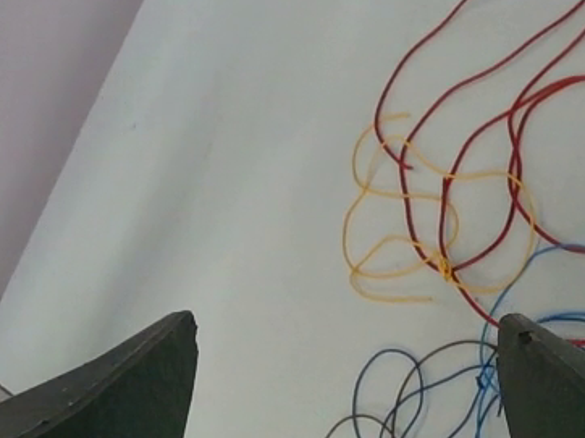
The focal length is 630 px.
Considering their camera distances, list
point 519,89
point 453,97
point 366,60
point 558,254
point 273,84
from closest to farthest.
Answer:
point 558,254 → point 519,89 → point 453,97 → point 366,60 → point 273,84

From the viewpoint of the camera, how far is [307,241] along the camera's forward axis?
0.536 meters

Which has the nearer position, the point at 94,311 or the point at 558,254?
the point at 558,254

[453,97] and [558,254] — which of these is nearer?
[558,254]

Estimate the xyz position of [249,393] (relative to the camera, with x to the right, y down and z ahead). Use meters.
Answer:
(-0.035, 0.142, 0.513)

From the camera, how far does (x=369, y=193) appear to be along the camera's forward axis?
1.694 feet

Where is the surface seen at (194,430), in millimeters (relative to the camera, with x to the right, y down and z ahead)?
(-82, 179, 534)

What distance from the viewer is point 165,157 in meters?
0.697

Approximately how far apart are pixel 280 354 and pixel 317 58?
0.932 feet

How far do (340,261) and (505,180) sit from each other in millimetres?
144

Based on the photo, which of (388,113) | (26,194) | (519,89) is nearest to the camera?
(519,89)

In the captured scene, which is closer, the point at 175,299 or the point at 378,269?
the point at 378,269

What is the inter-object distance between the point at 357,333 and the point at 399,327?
36 mm

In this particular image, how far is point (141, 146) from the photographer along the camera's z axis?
0.732 meters

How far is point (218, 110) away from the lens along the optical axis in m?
0.672

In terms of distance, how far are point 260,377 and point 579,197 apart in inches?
11.04

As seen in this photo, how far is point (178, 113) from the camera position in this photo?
712 mm

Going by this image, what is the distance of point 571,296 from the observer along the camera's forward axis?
0.388 meters

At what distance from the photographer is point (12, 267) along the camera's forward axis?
0.843 metres

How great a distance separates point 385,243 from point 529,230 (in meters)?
0.113

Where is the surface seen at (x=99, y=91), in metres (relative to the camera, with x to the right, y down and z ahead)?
(-0.243, -0.160, 0.832)

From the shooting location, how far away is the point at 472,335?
1.374 feet

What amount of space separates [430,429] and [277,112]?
0.337 m
